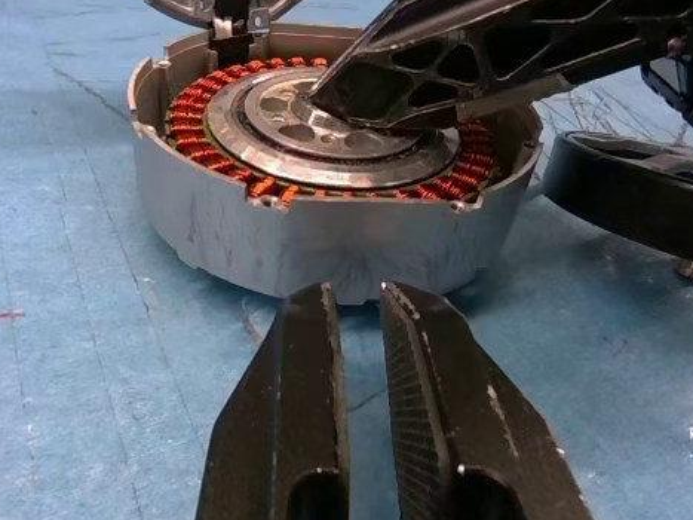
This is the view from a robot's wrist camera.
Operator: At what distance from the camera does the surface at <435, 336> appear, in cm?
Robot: ~8.0 cm.
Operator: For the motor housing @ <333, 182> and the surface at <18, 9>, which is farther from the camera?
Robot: The surface at <18, 9>.
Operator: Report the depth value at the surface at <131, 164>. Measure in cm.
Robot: ~16.3 cm.
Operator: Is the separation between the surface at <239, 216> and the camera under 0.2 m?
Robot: Yes.
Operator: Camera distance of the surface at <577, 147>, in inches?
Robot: ~5.3 in.
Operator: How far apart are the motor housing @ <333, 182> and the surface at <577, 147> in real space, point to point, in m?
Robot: ~0.058 m.
